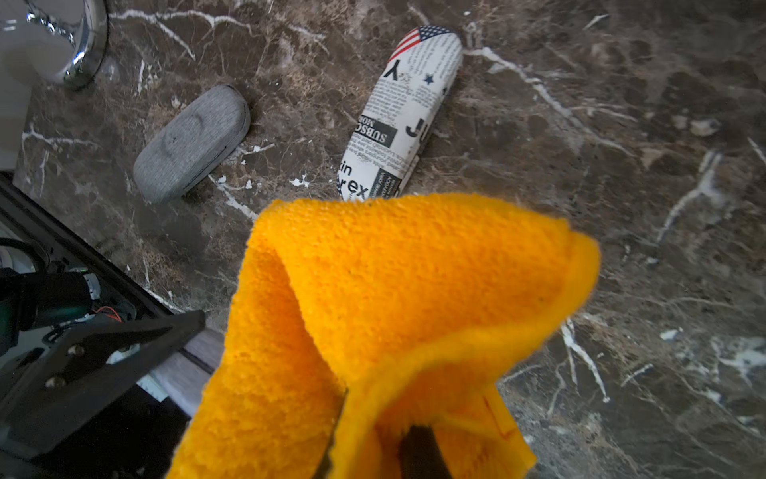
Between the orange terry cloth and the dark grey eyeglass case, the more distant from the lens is the dark grey eyeglass case.
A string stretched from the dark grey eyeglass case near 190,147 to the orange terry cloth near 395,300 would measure 12.8 inches.
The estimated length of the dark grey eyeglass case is 6.4 inches.
